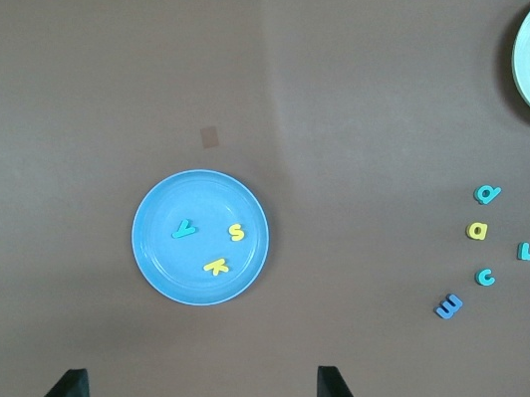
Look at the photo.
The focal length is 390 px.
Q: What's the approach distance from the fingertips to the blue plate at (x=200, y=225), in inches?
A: 16.3 inches
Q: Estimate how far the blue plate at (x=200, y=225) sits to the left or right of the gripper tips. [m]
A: 0.033 meters to the left
